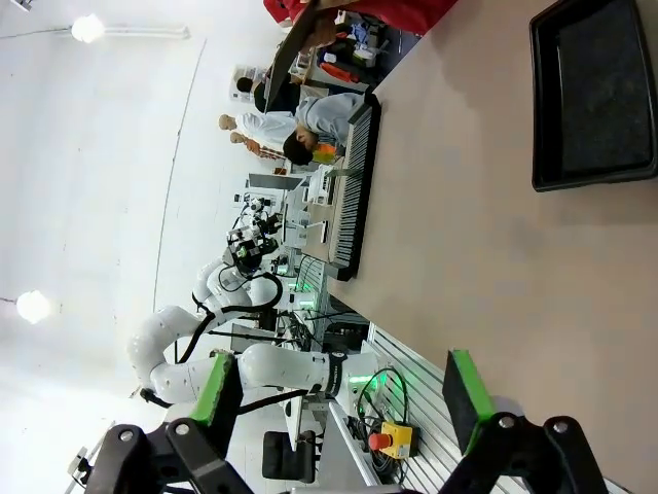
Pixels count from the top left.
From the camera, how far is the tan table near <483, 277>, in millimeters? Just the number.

404

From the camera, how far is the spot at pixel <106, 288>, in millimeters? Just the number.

4625

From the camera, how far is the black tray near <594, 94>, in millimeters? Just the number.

234

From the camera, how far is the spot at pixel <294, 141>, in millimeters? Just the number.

2491

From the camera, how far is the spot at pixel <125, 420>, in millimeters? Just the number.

3531

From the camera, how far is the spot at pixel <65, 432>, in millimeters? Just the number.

2826

